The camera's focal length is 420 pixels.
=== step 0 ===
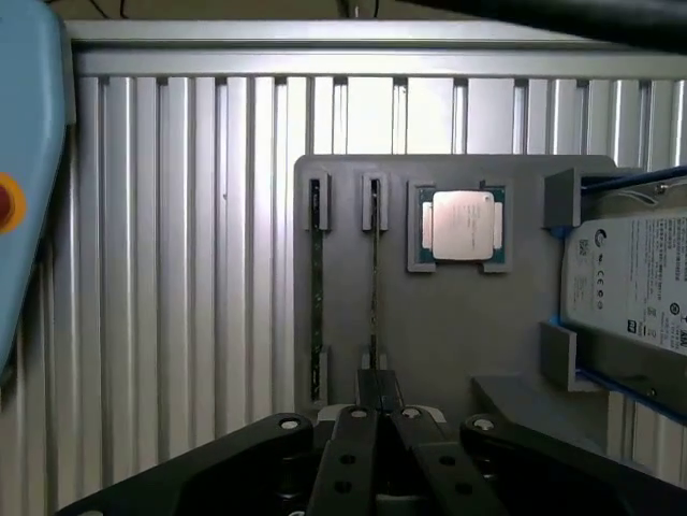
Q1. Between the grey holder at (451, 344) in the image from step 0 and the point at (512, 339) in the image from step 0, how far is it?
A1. 1.6 inches.

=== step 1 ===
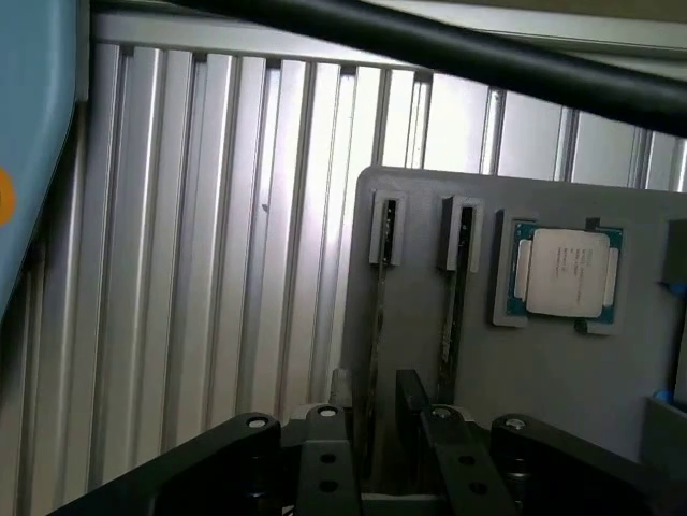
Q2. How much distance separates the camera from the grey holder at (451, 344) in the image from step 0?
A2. 10.8 inches.

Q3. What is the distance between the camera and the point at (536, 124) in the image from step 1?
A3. 8.7 inches.

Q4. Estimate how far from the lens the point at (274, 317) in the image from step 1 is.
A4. 9.1 inches.

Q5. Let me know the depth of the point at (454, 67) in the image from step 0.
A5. 10.8 inches.

